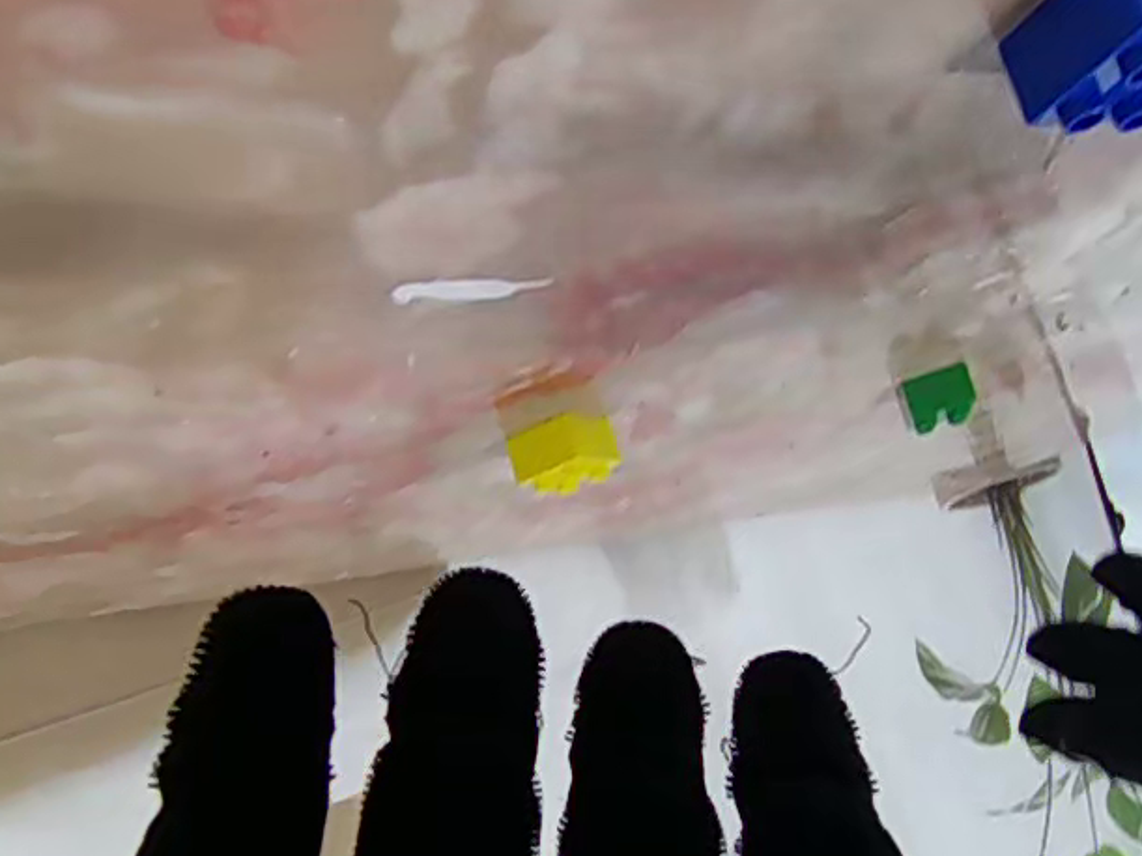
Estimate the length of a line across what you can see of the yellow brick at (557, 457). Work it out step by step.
Physical span ~ 4.3 cm
Edges: (517, 474), (614, 435)
Span in the image = sqrt((614 - 517)**2 + (474 - 435)**2) = 105 px
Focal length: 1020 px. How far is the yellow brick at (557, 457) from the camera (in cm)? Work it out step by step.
Depth = focal length * physical span / span in the image = 1020 * 4.3 / 105 = 41.8 cm
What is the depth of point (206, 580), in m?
0.514
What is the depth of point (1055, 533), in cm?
105.6
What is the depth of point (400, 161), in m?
0.200
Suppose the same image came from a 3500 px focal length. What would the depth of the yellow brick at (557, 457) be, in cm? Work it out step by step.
Depth = focal length * physical span / span in the image = 3500 * 4.3 / 105 = 143.3 cm
